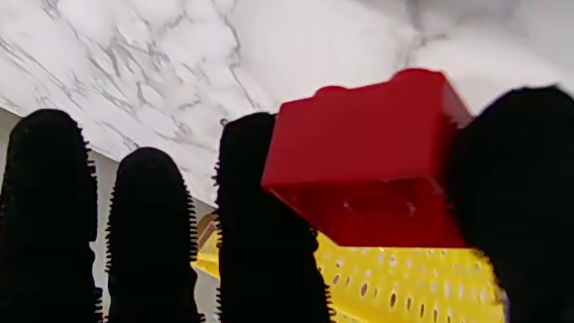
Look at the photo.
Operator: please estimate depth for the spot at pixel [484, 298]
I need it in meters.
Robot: Roughly 0.289 meters.
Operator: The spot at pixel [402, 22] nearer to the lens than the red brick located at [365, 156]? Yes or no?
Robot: No.
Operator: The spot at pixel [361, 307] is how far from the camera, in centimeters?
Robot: Roughly 25.1 centimeters.
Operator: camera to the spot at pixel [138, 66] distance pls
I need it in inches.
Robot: Roughly 10.4 inches.
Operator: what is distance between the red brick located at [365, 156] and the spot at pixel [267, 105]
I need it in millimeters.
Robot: Roughly 170 millimeters.
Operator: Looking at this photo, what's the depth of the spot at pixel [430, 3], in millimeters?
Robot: Roughly 154 millimeters.
